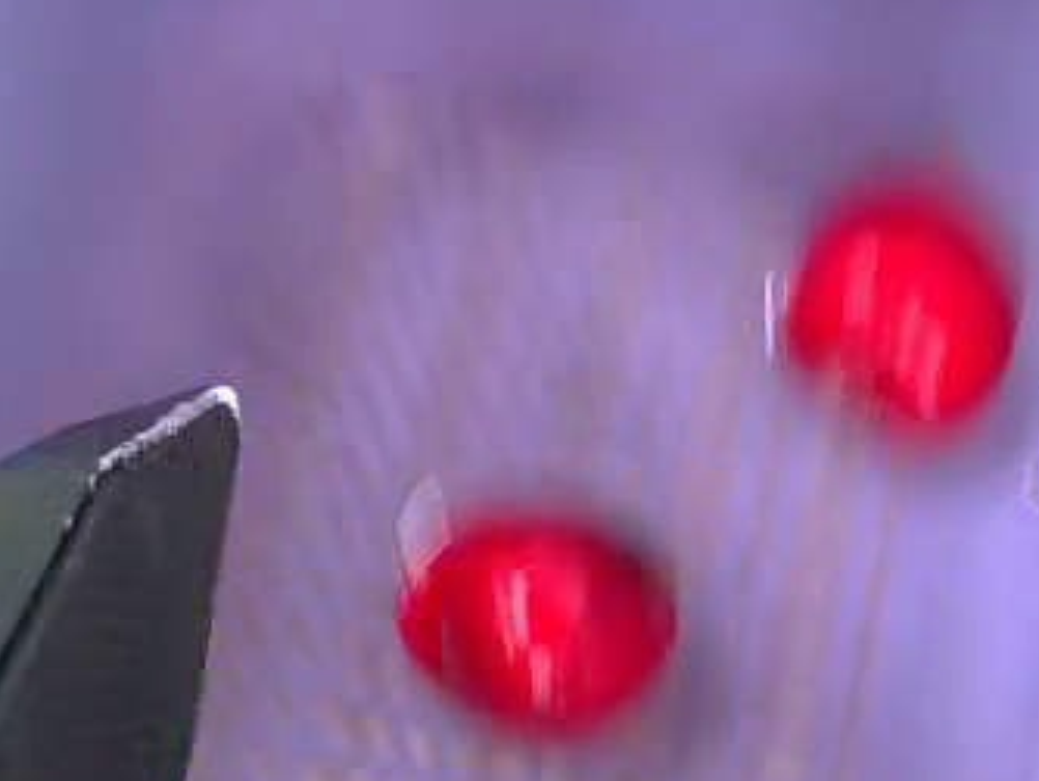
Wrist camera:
the red cherry at pixel (903, 312) - width: 3 cm
depth of the colander at pixel (405, 85): 17 cm
the red cherry at pixel (903, 312) camera range: 15 cm
